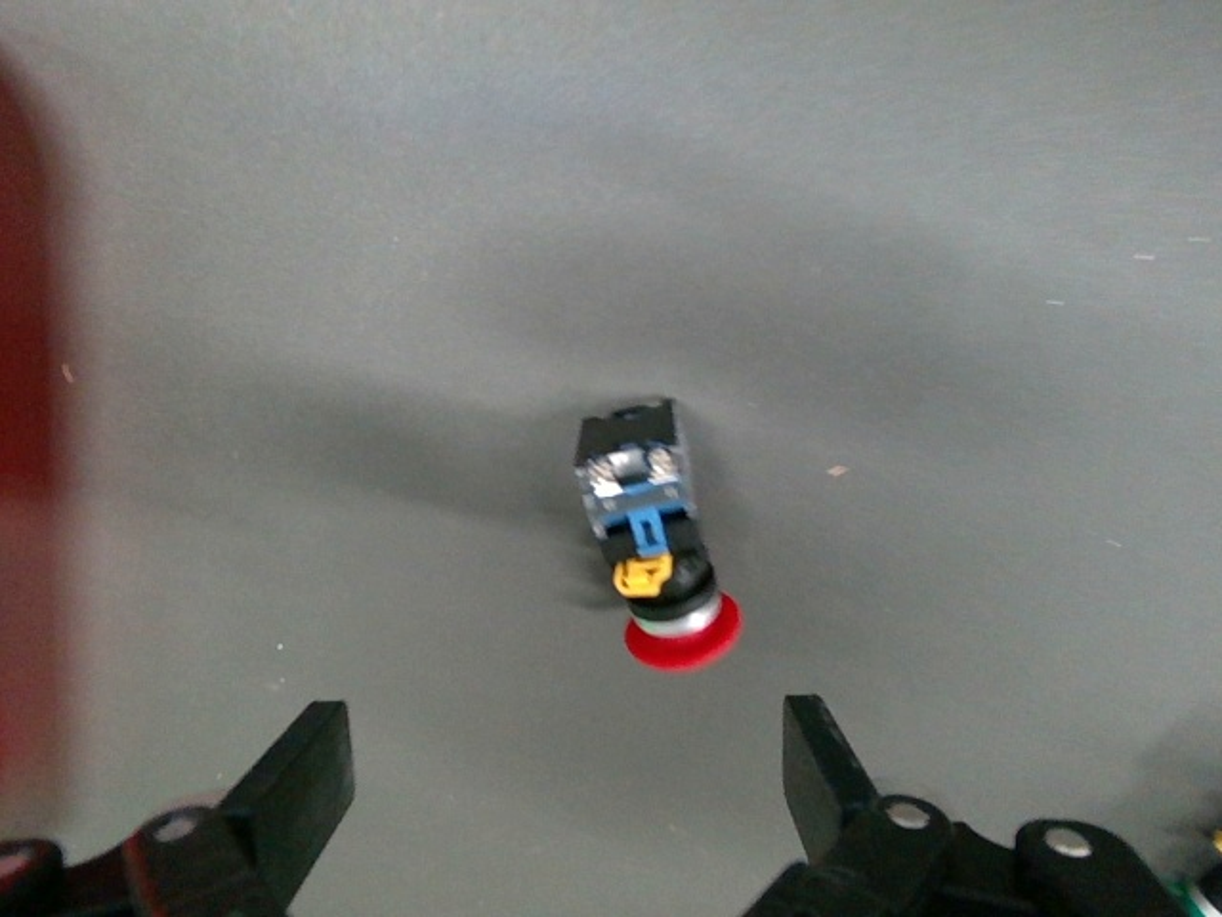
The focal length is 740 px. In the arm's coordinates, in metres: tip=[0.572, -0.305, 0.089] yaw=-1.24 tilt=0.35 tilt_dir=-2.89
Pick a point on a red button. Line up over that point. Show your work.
Red button: at (650, 547)
Spot straight below the gripper: (591, 539)
Gap right in the picture ≈ 0.019 m
Gap up in the picture ≈ 0.020 m
Picture right, in the arm's axes = (cos(yaw), sin(yaw)) = (cos(-1.24), sin(-1.24)) = (0.325, -0.946)
Picture up, in the arm's axes = (-sin(yaw), cos(yaw)) = (0.946, 0.325)
Move = gap right × picture right + gap up × picture up = 0.019 × (0.325, -0.946) + 0.020 × (0.946, 0.325) = (0.025, -0.011) m
New position = tip + move = (0.572, -0.305) + (0.025, -0.011) = (0.597, -0.316) m
Distance to move = √(0.025² + (-0.011)²) = 0.027 m
Already lined up (within 0.02 m)? 0.027 ≥ 0.02, so no
